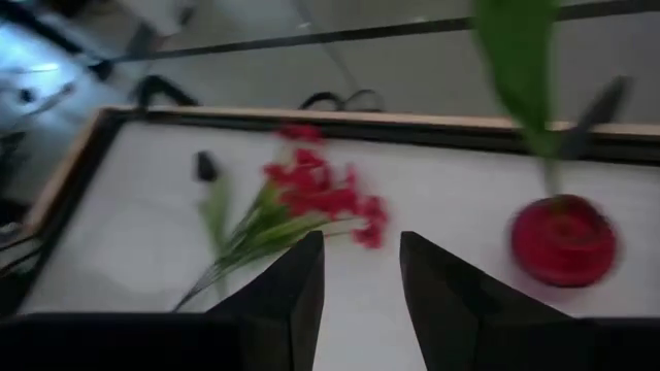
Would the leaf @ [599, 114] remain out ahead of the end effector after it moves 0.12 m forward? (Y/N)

Y

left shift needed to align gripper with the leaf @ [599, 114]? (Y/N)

N

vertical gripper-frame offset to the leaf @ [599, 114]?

It's 0.016 m up.

